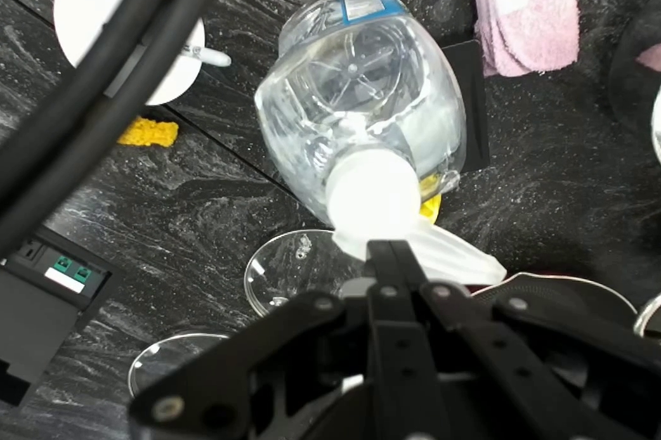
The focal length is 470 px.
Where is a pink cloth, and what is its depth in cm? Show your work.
Pixel: (529, 35)
Edge pixels: (476, 33), (578, 33)
Size in pixels = 578 - 476 = 102 px
True size ~ 8.2 cm
Distance from the camera = focal length * true size / size in pixels = 470 * 8.2 / 102 = 37.8 cm
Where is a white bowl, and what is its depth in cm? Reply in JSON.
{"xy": [82, 28], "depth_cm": 39.2}
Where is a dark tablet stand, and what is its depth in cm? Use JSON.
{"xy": [13, 313], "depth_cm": 60.2}
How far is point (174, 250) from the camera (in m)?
0.563
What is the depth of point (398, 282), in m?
0.134
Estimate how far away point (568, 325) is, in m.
0.111
